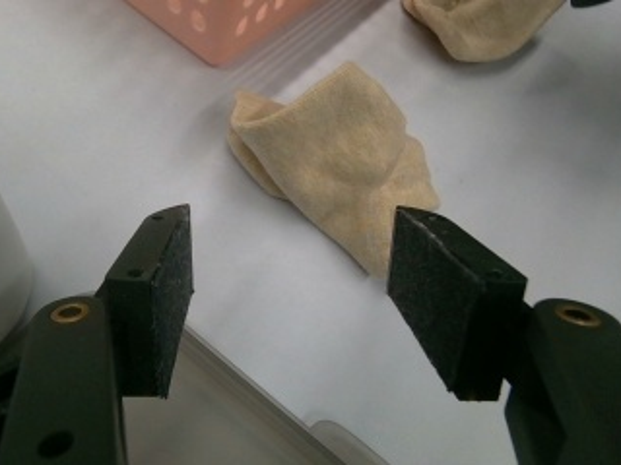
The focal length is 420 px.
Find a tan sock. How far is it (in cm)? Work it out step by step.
Pixel: (326, 150)
Endpoints: (296, 204), (383, 93)
Size in pixels = sqrt((383 - 296)^2 + (204 - 93)^2) = 141 px
Real size: about 5.4 cm
Depth = focal length * real size / size in pixels = 420 * 5.4 / 141 = 16.1 cm
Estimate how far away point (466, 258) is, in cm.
7.8
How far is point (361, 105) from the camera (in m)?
0.157
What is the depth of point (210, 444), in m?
0.138
